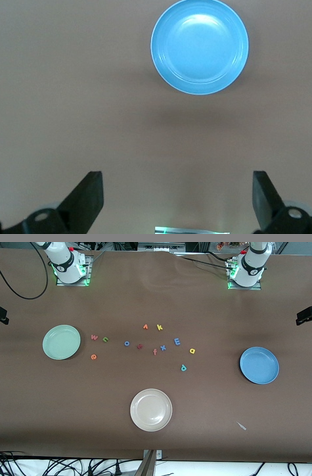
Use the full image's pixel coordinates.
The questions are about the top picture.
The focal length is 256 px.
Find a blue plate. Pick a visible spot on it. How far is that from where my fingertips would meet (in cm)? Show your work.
Where the fingertips would meet: pixel (178, 176), depth ≈ 16.4 cm
Blue plate: pixel (199, 46), depth ≈ 53.3 cm
Forward = object depth - fingertip depth = 53.3 - 16.4 = 36.9 cm
Right of the fingertips ≈ 2.2 cm
Down from the fingertips ≈ -13.3 cm
Total distance = √(forward² + right² + down²) = √(36.9² + 2.2² + (-13.3)²) = 39.3 cm
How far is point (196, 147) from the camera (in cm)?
59.4
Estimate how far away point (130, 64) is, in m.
0.550
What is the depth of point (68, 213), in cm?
11.3
